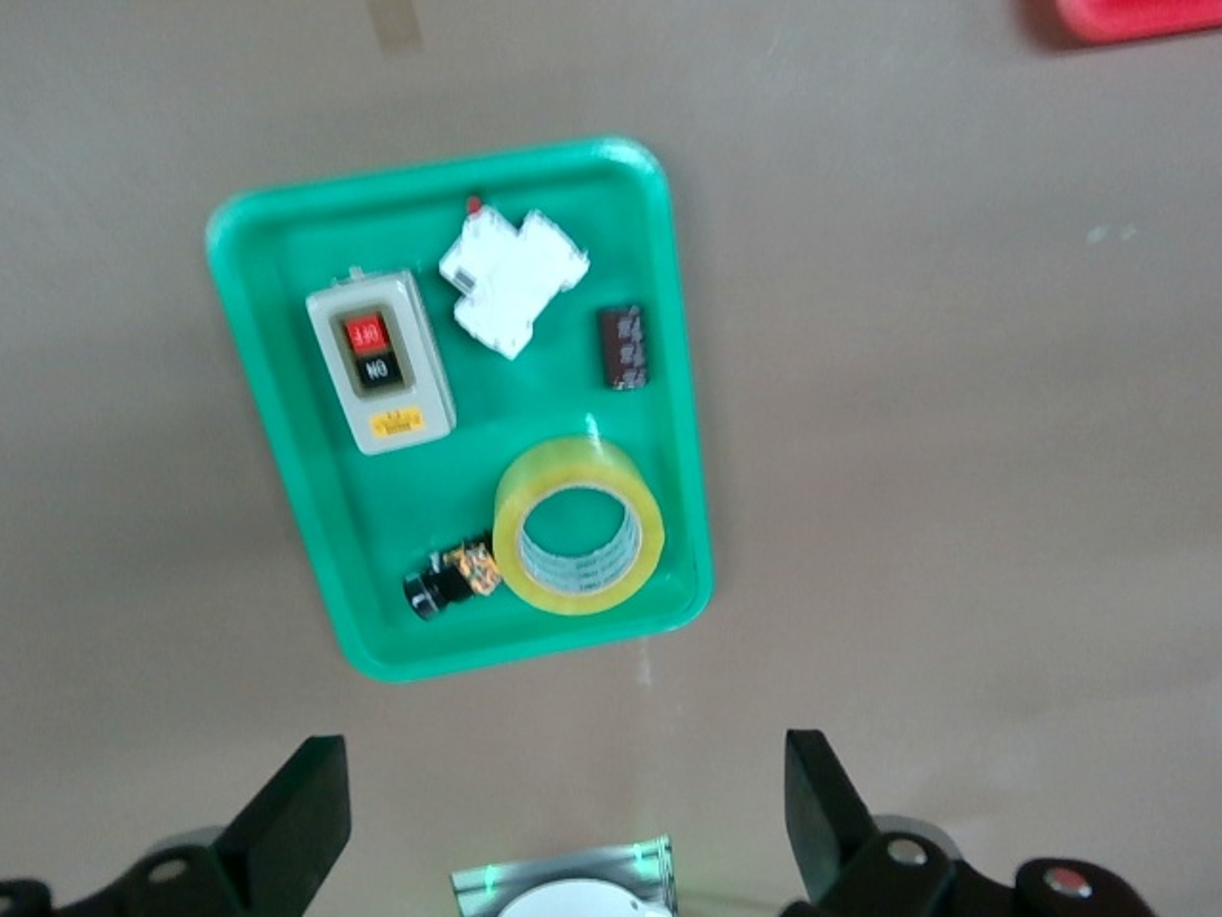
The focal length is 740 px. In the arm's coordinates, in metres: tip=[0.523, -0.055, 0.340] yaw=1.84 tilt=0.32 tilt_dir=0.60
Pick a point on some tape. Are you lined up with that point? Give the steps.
Tape: at (562, 583)
Where the gripper would land: (541, 360)
Gap right in the picture ~ 0.005 m
Gap up in the picture ~ -0.144 m
Picture right, in the arm's axes = (cos(yaw), sin(yaw)) = (cos(1.84), sin(1.84)) = (-0.266, 0.964)
Picture up, in the arm's axes = (-sin(yaw), cos(yaw)) = (-0.964, -0.266)
Move = gap right * picture right + gap up * picture up = 0.005 * (-0.266, 0.964) + (-0.144) * (-0.964, -0.266) = (0.137, 0.043) m
New position = tip + move = (0.523, -0.055) + (0.137, 0.043) = (0.660, -0.012) m
Distance to move = sqrt(0.137**2 + 0.043**2) = 0.144 m
Lined up (within 0.02 m)? 0.144 >= 0.02, so no
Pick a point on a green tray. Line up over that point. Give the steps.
Green tray: at (375, 514)
Where the gripper would land: (541, 360)
Gap right in the picture ~ -0.120 m
Gap up in the picture ~ -0.102 m
Picture right, in the arm's axes = (cos(yaw), sin(yaw)) = (cos(1.84), sin(1.84)) = (-0.266, 0.964)
Picture up, in the arm's axes = (-sin(yaw), cos(yaw)) = (-0.964, -0.266)
Move = gap right * picture right + gap up * picture up = -0.120 * (-0.266, 0.964) + (-0.102) * (-0.964, -0.266) = (0.130, -0.089) m
New position = tip + move = (0.523, -0.055) + (0.130, -0.089) = (0.653, -0.144) m
Distance to move = sqrt(0.130**2 + (-0.089)**2) = 0.158 m
Lined up already (within 0.02 m)? 0.158 >= 0.02, so no
